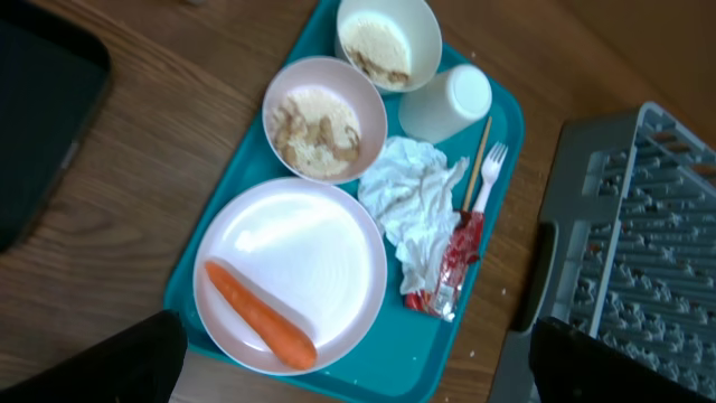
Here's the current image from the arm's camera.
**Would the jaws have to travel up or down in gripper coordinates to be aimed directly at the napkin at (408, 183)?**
Down.

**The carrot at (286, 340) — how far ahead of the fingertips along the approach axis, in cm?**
16.8 centimeters forward.

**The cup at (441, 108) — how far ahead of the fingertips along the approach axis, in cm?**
29.2 centimeters forward.

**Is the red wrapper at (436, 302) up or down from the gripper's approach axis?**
Down.

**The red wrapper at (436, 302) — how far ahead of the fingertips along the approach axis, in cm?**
23.0 centimeters forward.

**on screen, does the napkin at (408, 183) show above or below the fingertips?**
Above.

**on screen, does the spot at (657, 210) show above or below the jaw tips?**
Above.

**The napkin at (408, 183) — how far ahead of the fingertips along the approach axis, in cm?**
28.7 centimeters forward.

